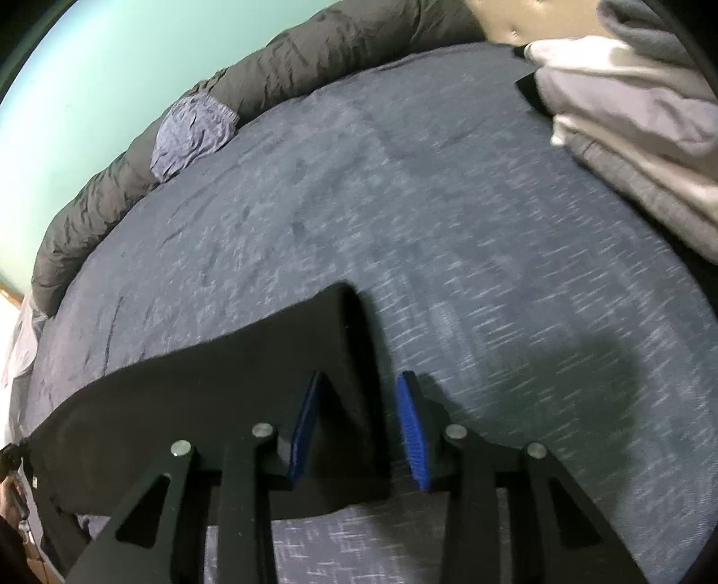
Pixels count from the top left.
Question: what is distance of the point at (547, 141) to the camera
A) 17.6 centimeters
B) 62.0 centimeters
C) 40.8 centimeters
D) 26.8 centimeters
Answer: A

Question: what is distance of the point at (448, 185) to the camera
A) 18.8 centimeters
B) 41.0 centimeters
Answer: A

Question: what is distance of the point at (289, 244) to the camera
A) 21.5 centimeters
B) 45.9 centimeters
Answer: A

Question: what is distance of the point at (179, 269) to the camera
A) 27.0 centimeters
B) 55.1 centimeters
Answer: A

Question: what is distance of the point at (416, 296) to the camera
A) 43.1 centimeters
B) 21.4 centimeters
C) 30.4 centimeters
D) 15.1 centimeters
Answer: D

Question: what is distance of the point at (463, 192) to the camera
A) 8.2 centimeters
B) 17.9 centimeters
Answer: B

